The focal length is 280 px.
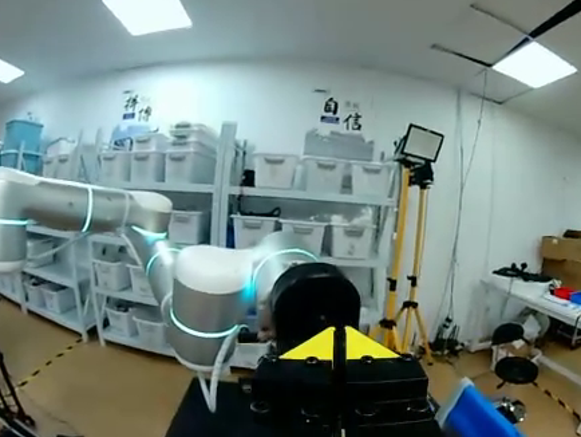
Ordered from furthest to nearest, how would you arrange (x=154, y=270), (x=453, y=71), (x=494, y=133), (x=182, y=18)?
(x=494, y=133), (x=453, y=71), (x=182, y=18), (x=154, y=270)

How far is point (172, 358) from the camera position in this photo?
6.555 feet

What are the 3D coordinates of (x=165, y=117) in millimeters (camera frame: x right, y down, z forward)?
(-1212, -938, 2369)

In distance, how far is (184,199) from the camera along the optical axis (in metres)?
2.300

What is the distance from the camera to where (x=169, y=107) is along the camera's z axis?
2370 millimetres

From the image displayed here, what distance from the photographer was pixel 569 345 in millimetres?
1668

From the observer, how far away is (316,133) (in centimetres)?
232.3

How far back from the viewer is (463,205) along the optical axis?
2.291 m

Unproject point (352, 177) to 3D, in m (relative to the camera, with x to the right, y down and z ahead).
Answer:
(0.406, -0.272, 1.821)

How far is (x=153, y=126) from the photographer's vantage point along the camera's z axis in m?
2.371

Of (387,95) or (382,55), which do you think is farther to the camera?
(387,95)

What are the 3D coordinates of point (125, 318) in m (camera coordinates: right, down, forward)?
(-1.410, 0.787, 1.953)

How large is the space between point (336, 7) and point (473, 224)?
224.0 centimetres

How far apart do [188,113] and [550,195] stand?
403.5 cm

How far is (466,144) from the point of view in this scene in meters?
2.281

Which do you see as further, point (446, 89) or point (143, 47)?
point (446, 89)

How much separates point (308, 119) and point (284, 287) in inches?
91.05

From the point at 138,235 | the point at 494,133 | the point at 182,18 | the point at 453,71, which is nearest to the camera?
the point at 138,235

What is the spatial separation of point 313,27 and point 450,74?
1.323 metres

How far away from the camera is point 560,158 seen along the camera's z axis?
7.373 feet

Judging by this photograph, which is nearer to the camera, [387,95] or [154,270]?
[154,270]

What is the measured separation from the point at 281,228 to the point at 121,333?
172.3 centimetres

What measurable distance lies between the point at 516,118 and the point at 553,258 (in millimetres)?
1641
